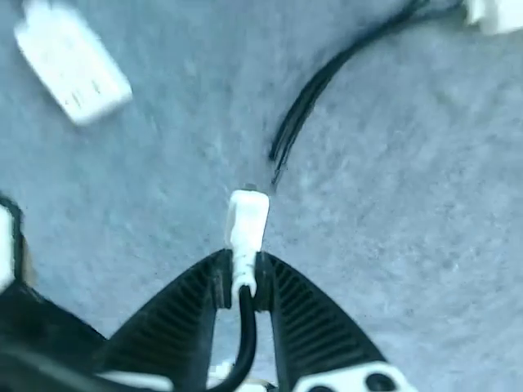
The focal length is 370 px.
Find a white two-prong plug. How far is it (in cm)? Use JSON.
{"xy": [68, 56], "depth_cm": 17.0}
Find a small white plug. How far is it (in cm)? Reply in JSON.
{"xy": [248, 214], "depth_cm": 13.9}
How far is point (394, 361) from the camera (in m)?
0.26
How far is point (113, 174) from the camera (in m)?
0.21
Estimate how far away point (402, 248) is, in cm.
22.9
